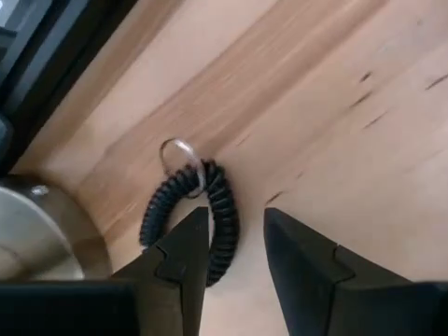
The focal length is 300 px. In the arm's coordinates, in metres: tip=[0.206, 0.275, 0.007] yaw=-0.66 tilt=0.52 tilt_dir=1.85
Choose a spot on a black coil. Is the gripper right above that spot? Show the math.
Black coil: pixel (229, 200)
Spot straight below the gripper: (240, 222)
Offset right in the picture ≈ -0.004 m
Offset up in the picture ≈ 0.008 m
Picture right, in the arm's axes = (cos(yaw), sin(yaw)) = (cos(-0.66), sin(-0.66)) = (0.790, -0.613)
Picture up, in the arm's axes = (-sin(yaw), cos(yaw)) = (0.613, 0.790)
Move = offset right · picture right + offset up · picture up = -0.004 · (0.790, -0.613) + 0.008 · (0.613, 0.790) = (0.002, 0.009) m
Target = tip + move = (0.206, 0.275) + (0.002, 0.009) = (0.208, 0.284) m
Distance to move = √(0.002² + 0.009²) = 0.009 m
Lined up (within 0.02 m)? 0.009 < 0.02, so yes
